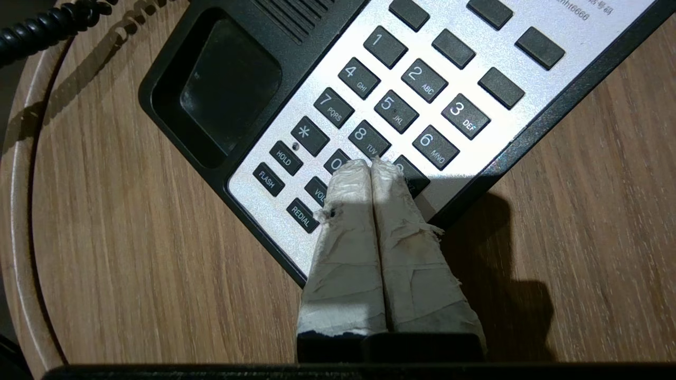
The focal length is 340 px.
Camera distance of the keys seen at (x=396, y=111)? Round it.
5 in
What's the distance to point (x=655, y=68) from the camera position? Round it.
6 in
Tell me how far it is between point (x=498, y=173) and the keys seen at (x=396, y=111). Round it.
2 in
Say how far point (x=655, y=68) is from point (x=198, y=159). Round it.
8 in
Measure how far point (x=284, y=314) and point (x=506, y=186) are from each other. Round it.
5 in
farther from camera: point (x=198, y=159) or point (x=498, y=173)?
Point (x=198, y=159)
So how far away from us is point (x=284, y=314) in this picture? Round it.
7 in
